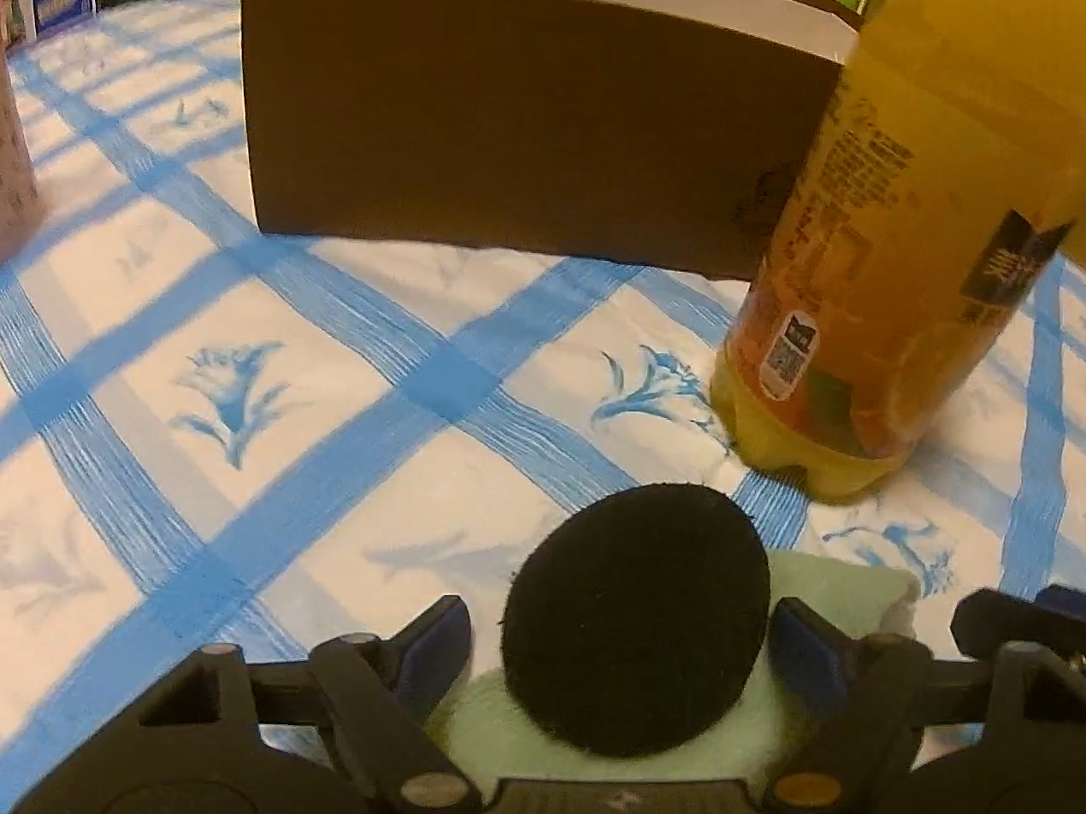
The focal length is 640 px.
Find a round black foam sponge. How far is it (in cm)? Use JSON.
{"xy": [638, 611], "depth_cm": 14.1}
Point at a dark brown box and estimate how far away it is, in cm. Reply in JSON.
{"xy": [623, 102], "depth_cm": 21.6}
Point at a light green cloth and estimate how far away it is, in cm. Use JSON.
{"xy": [481, 727], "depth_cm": 13.8}
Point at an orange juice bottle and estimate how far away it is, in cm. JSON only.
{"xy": [1018, 36], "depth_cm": 10.6}
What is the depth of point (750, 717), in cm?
13.8
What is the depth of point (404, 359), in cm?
21.9
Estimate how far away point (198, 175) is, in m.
0.259
